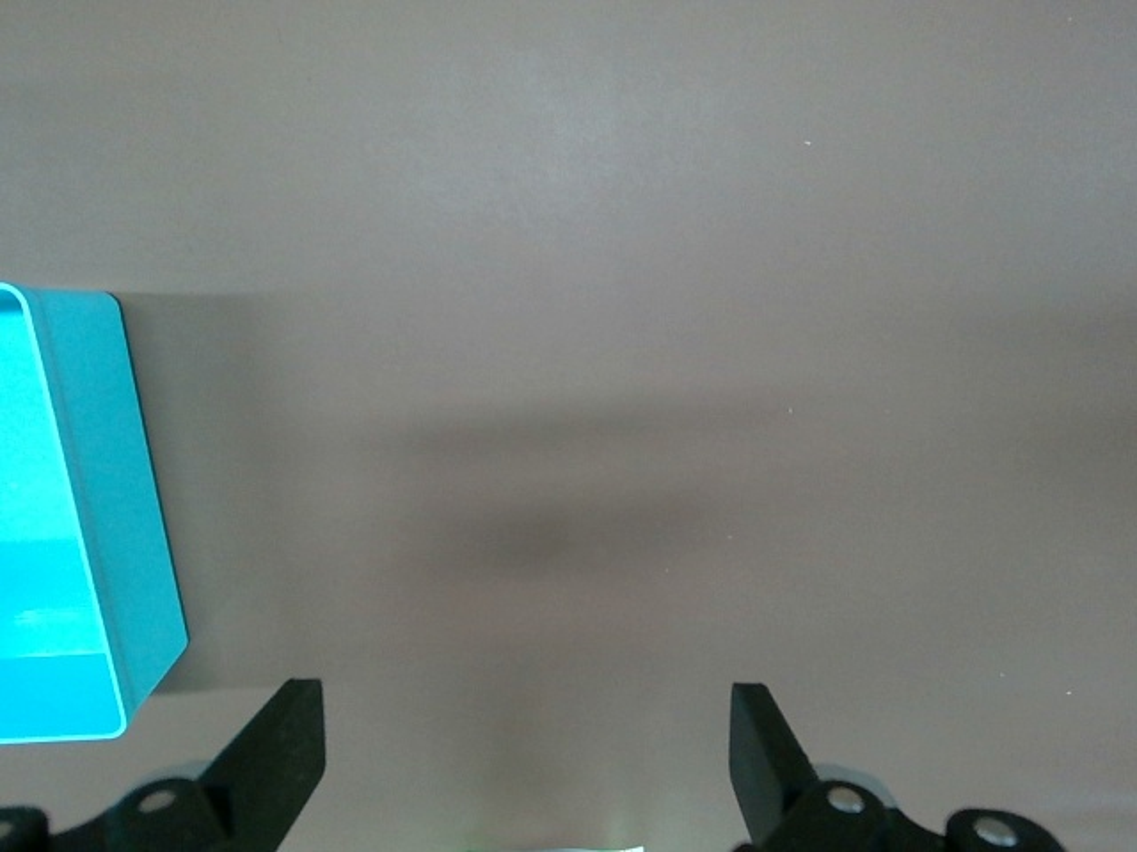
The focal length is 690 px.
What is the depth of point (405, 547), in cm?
56.9
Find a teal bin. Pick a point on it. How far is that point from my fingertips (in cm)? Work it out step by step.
Where the fingertips would meet: at (530, 693), depth ≈ 16.4 cm
Teal bin: at (84, 643), depth ≈ 57.6 cm
Forward = object depth - fingertip depth = 57.6 - 16.4 = 41.2 cm
Right of the fingertips ≈ -40.3 cm
Down from the fingertips ≈ 11.5 cm
Distance = √(forward² + right² + down²) = √(41.2² + (-40.3)² + 11.5²) = 58.8 cm
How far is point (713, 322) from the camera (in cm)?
52.1
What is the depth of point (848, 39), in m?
0.47
